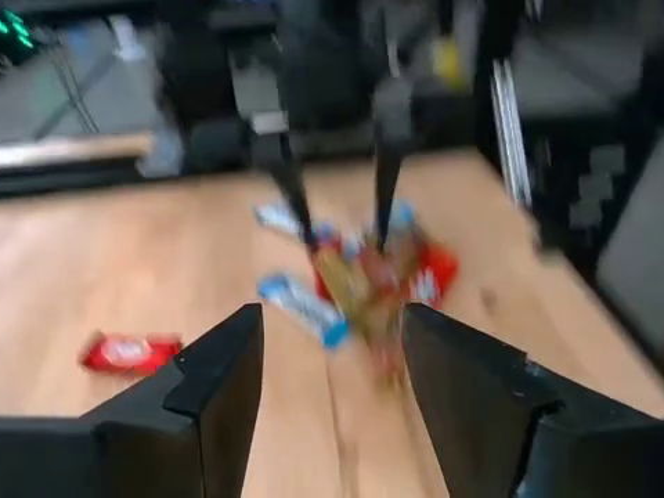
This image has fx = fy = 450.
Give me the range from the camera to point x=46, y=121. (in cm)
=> Approx. 303.1 cm.
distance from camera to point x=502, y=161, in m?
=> Approx. 0.545 m.
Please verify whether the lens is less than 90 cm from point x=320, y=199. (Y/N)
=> Y.
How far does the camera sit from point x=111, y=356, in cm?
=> Approx. 34.3 cm.
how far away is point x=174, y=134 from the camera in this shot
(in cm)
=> Approx. 62.9 cm.
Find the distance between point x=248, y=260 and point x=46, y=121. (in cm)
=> Approx. 337.5 cm.
